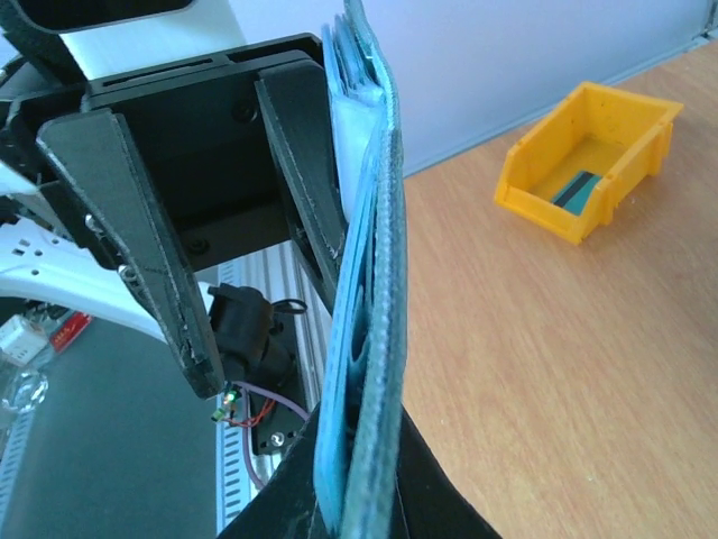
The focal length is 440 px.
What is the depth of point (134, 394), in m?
0.632
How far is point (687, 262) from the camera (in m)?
0.447
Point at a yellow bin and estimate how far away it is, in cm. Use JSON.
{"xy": [589, 152], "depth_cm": 56.8}
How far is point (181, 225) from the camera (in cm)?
15.2
